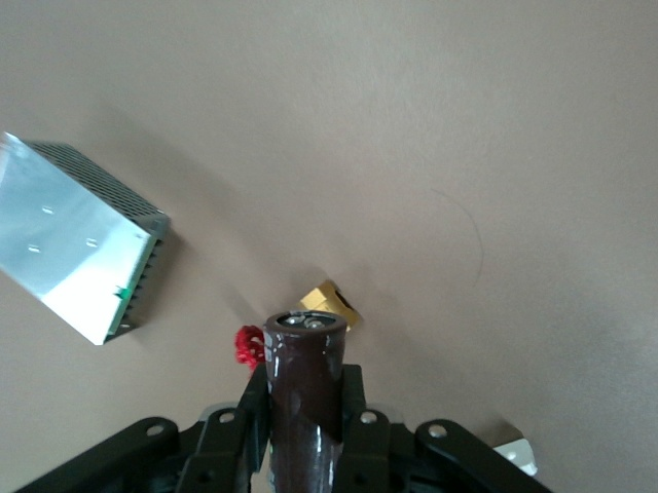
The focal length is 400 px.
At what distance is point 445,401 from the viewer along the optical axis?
10.31 inches

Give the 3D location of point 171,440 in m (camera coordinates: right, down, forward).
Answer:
(-0.044, 0.052, 0.109)

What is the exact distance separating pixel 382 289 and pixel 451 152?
3.74 inches

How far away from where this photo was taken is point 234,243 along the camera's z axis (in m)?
0.284

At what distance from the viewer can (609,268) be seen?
0.225 meters

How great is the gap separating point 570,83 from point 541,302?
124 millimetres

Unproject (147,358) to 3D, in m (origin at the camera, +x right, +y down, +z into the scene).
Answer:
(-0.150, 0.088, 0.322)

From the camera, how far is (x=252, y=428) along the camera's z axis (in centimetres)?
12.3

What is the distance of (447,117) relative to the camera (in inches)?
9.22

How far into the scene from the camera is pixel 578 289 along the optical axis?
0.756 ft

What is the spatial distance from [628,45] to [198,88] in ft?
0.835

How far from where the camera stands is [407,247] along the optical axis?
0.252 metres

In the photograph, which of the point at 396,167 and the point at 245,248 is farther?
the point at 245,248

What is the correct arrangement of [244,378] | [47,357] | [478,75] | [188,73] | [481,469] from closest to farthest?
[481,469], [478,75], [188,73], [244,378], [47,357]

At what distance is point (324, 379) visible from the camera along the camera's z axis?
0.131 meters

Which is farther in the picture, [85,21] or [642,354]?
[85,21]

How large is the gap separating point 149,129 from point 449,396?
0.280 meters
